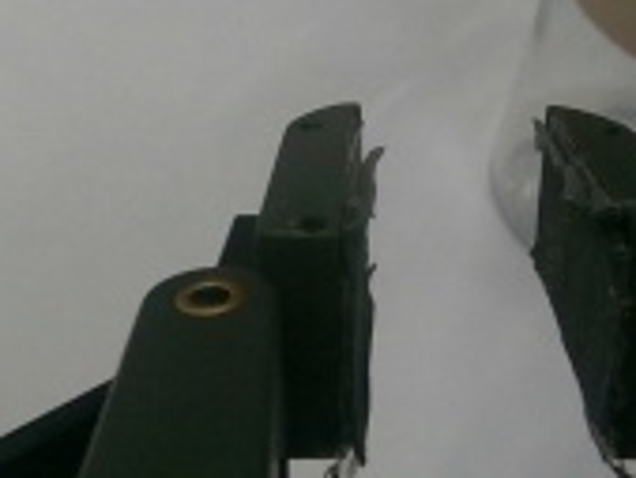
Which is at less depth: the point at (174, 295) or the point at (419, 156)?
the point at (174, 295)
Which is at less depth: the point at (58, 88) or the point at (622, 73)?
the point at (622, 73)
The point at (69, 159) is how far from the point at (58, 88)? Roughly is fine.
0.03 m
